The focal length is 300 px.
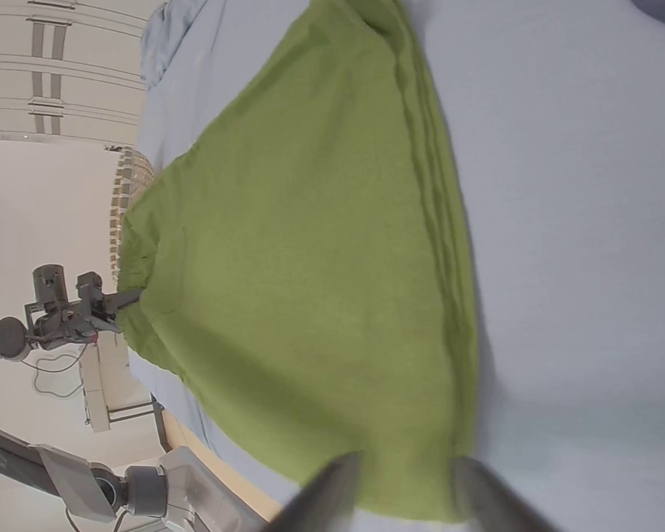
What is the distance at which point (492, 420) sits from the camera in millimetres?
91

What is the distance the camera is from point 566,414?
0.072 metres

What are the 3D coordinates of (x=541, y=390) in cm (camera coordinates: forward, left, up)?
(8.0, -6.9, -4.1)

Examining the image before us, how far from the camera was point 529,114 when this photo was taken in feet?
0.297

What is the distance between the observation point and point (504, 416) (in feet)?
0.289

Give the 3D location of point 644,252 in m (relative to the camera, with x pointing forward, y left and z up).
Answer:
(0.060, -0.090, 0.007)

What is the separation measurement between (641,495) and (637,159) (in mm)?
110

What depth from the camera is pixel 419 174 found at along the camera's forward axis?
4.83 inches

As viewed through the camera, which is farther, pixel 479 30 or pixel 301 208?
pixel 301 208

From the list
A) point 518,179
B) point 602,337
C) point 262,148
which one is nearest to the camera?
point 602,337

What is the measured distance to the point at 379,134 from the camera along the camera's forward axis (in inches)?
5.42

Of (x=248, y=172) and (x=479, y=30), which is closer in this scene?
(x=479, y=30)

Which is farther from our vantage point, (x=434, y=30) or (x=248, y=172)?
(x=248, y=172)

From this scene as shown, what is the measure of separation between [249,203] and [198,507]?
43.8 centimetres

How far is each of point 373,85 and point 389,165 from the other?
4.9 cm

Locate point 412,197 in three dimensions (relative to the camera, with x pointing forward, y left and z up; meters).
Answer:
(0.122, -0.032, 0.029)

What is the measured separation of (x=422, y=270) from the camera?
4.47 inches

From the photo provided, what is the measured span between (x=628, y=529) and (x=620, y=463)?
28 millimetres

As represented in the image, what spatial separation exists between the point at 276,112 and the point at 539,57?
152mm

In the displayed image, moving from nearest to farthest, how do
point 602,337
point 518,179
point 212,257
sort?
point 602,337, point 518,179, point 212,257

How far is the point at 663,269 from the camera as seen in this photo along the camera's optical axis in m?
0.055

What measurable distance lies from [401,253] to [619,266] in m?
0.078

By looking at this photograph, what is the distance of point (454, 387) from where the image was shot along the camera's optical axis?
0.314ft
